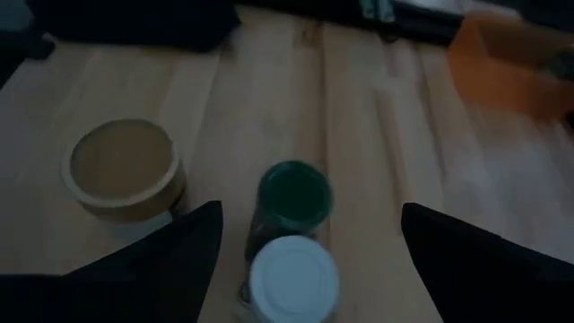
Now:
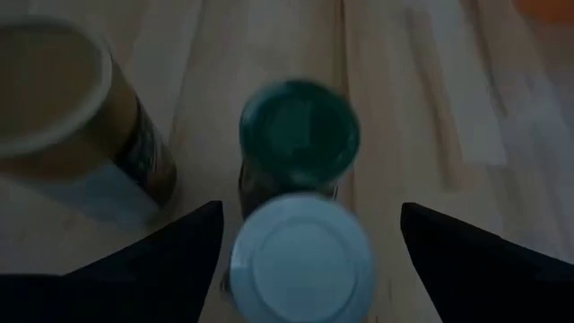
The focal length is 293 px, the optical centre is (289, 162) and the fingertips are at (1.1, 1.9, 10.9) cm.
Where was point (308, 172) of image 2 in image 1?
[299, 222]
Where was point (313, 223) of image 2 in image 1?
[302, 253]
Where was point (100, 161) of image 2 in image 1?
[161, 211]
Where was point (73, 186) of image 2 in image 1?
[139, 226]
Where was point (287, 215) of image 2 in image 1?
[286, 249]
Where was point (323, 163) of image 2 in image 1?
[309, 217]
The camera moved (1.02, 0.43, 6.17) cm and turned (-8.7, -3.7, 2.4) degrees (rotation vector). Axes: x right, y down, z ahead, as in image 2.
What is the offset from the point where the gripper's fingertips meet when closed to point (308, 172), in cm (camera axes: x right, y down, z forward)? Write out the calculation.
Same point in image 1: (299, 222)
Lens distortion: small
With the camera's turn undone = (299, 222) rotated by (8.7, 3.7, -2.4) degrees = (319, 176)
Parallax in x = 319 − 308 = 11 px
Pixels from centre = 319 − 289 = 30 px
Depth = (focal length × move right − pixels from centre × move ahead) ÷ parallax = (293 × 1.02 − 30 × 6.17) ÷ 11 = (298.86 − 185.1) ÷ 11 = 113.76 ÷ 11 = 10.3 cm
Right of the camera = (x − centre x) × depth ÷ focal length = (308 − 289) × 10.3 ÷ 293 = 0.7 cm
Down from the camera = (y − centre y) × depth ÷ focal length = (172 − 162) × 10.3 ÷ 293 = 0.4 cm
Offset = (right, down, depth) − fingertips = (0.7, 0.4, 10.3) − (1.1, 1.9, 10.9) = (-0.4, -1.5, -0.6) cm
Between the fingers? maybe
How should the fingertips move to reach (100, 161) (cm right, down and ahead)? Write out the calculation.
Same point in image 1: (161, 211)
Lens distortion: small
With the camera's turn undone = (161, 211) rotated by (8.7, 3.7, -2.4) degrees = (186, 170)
Parallax in x = 186 − 100 = 86 px
Pixels from centre = 186 − 289 = -103 px
Depth = (focal length × move right − pixels from centre × move ahead) ÷ parallax = (293 × 1.02 − (-103) × 6.17) ÷ 86 = (298.86 − (-635.51)) ÷ 86 = 934.37 ÷ 86 = 10.9 cm
Right of the camera = (x − centre x) × depth ÷ focal length = (100 − 289) × 10.9 ÷ 293 = -7.0 cm
Down from the camera = (y − centre y) × depth ÷ focal length = (161 − 162) × 10.9 ÷ 293 = 0.0 cm
Offset = (right, down, depth) − fingertips = (-7.0, 0.0, 10.9) − (1.1, 1.9, 10.9) = (-8.1, -1.9, 0.0) cm
Between the fingers? no
